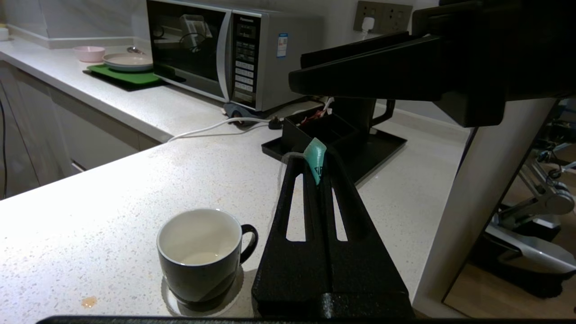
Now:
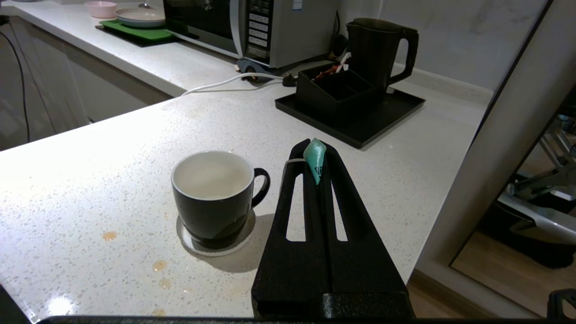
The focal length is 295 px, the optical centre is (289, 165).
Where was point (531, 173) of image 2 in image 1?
[513, 201]
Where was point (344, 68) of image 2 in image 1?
[328, 112]
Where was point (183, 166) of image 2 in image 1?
[169, 227]
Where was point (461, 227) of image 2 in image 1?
[451, 262]
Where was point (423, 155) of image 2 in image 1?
[408, 196]
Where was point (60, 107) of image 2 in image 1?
[42, 148]
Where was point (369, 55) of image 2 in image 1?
[351, 100]
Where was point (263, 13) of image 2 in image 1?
[248, 61]
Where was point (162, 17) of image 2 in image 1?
[149, 61]
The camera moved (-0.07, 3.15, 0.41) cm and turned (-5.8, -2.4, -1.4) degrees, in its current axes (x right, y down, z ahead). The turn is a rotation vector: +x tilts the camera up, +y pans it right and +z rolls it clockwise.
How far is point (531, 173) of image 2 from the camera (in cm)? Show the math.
Match in image 1: (513, 201)
Lens distortion: small
With the camera's turn undone = (513, 201) rotated by (5.8, 2.4, 1.4) degrees = (531, 177)
Disparity in y = 177 − 173 = 4 px, too small to triangulate
Depth by eye ≈ 163.3 cm
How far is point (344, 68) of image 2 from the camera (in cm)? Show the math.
Match in image 1: (328, 112)
Lens distortion: small
With the camera's turn undone = (328, 112) rotated by (5.8, 2.4, 1.4) degrees = (343, 81)
Disparity in y = 81 − 68 = 13 px
Pixels from centre = 81 − 165 = -84 px
Depth = (focal length × move down − pixels from centre × move ahead) / disparity = (295 × 3.15 − (-84) × 0.41) / 13 = (929.25 − (-34.44)) / 13 = 963.69 / 13 = 74.1 cm
